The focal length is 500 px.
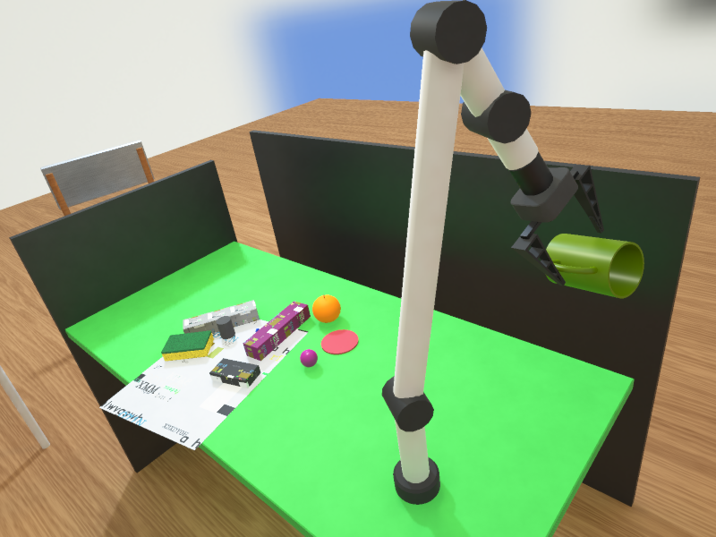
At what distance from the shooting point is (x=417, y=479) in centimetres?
78.8

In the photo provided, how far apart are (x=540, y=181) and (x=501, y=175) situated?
55.9 centimetres

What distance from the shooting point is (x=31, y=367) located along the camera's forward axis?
2337 mm

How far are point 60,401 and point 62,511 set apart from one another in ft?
1.983

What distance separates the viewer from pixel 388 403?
0.730m

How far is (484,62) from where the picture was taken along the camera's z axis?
0.535 metres

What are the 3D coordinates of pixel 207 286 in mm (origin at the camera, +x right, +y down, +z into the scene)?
(-455, 55, 1517)

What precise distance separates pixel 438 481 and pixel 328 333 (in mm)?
500

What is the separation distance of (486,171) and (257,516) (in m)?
1.184

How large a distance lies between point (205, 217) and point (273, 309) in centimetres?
50.3

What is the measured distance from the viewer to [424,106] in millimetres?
540

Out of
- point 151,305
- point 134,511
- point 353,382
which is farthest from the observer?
point 134,511

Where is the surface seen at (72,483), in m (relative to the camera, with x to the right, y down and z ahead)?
(-0.967, 0.730, 1.706)

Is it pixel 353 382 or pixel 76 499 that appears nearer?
pixel 353 382

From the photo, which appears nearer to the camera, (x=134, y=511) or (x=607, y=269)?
(x=607, y=269)

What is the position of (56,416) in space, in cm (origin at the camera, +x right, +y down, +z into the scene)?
(-120.6, 59.3, 201.4)

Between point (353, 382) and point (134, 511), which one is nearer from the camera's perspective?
point (353, 382)

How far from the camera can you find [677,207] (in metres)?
0.948

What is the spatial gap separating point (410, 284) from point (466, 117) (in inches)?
8.41

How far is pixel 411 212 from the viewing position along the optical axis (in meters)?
0.599

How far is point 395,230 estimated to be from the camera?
1.483m

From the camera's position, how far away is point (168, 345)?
4.028 ft

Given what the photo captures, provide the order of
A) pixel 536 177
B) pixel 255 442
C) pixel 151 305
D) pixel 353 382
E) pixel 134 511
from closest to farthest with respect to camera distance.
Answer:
pixel 536 177 → pixel 255 442 → pixel 353 382 → pixel 151 305 → pixel 134 511
